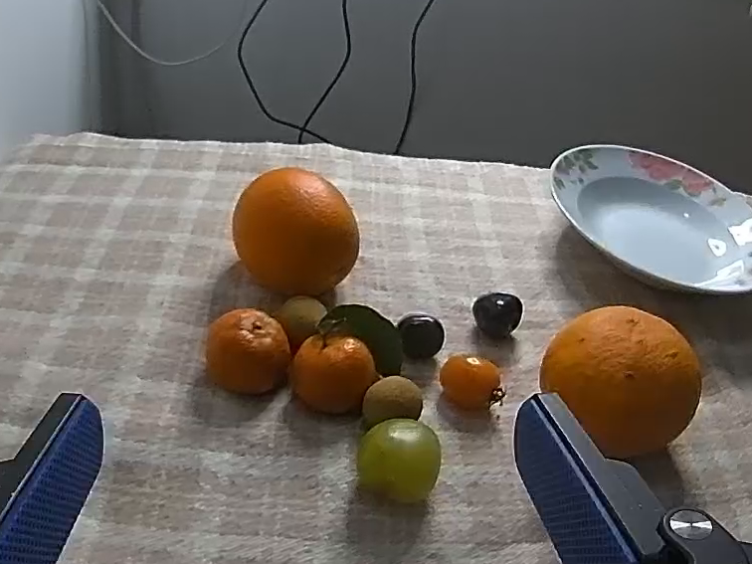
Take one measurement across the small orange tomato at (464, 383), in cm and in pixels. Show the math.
True span ≈ 2.9 cm
Endpoints: (439, 386), (503, 381)
Apparent span = √((503 - 439)² + (386 - 381)²) = 64 px
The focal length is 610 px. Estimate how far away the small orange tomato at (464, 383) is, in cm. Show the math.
Distance from the camera = focal length · true span / apparent span = 610 · 2.9 / 64 = 27.6 cm
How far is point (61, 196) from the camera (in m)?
0.40
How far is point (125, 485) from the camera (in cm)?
22.7
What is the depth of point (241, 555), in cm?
20.5
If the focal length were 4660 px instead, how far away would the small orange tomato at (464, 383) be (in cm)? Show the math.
Distance from the camera = focal length · true span / apparent span = 4660 · 2.9 / 64 = 211.2 cm
